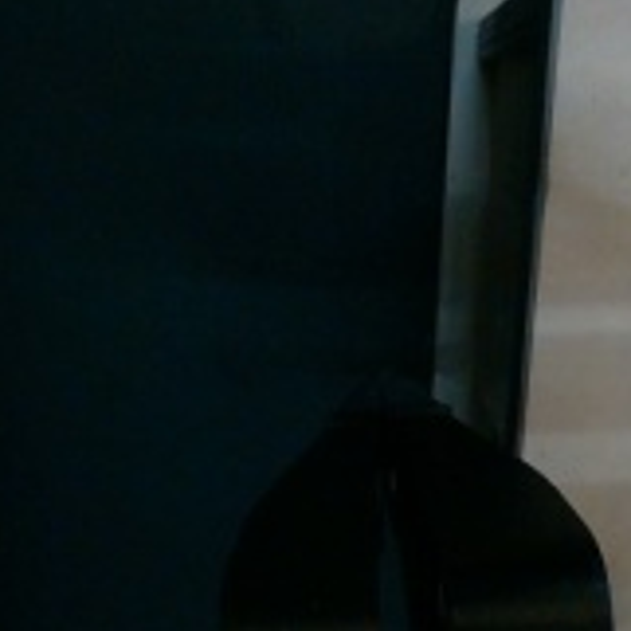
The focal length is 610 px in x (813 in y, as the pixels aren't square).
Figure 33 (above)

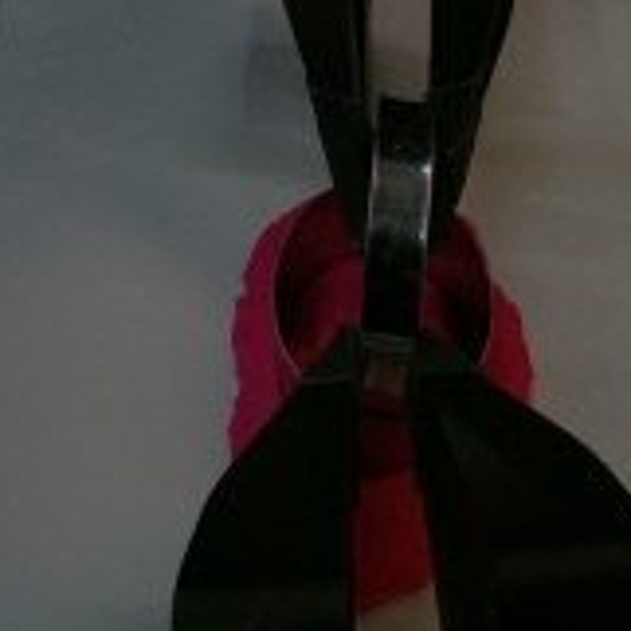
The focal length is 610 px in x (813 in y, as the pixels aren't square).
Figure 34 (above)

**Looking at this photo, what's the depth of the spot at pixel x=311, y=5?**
14.2 cm.

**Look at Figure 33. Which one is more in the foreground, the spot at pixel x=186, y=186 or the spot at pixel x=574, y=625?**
The spot at pixel x=574, y=625.

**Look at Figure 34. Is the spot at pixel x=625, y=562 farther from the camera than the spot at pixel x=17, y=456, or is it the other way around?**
The spot at pixel x=17, y=456.

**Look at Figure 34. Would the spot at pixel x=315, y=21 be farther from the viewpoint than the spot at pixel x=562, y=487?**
Yes.

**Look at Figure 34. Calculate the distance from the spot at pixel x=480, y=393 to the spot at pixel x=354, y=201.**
5.4 cm.

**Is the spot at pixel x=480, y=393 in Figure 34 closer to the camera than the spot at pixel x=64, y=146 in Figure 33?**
Yes.

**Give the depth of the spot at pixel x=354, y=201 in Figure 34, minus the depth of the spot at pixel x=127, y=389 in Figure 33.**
-8.4 cm.

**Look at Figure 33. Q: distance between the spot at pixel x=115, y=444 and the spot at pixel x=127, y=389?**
1.7 cm.

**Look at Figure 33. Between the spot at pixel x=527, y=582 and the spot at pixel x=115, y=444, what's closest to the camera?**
The spot at pixel x=527, y=582.

